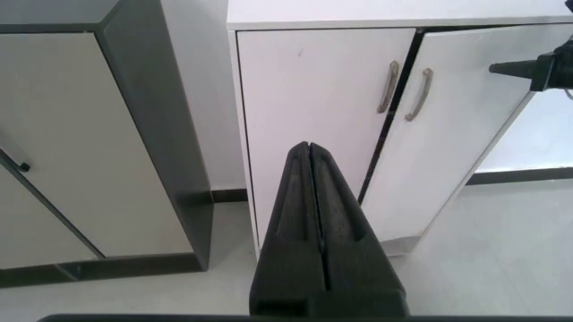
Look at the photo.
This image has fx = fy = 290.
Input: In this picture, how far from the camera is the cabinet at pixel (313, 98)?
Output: The distance between the lens and the cabinet at pixel (313, 98) is 530 millimeters.
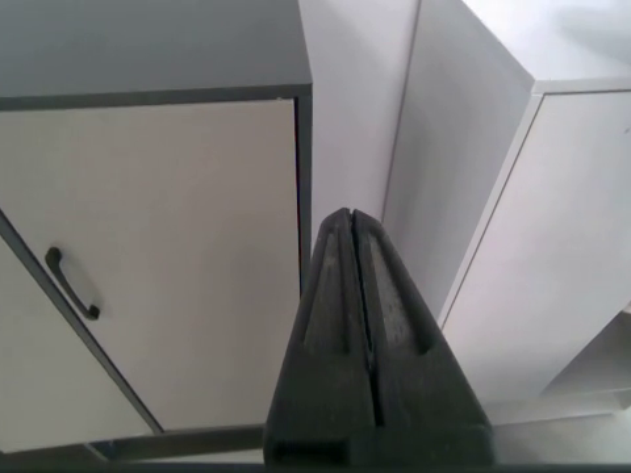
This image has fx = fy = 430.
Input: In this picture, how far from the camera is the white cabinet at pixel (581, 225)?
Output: The distance between the lens and the white cabinet at pixel (581, 225) is 463 millimeters.
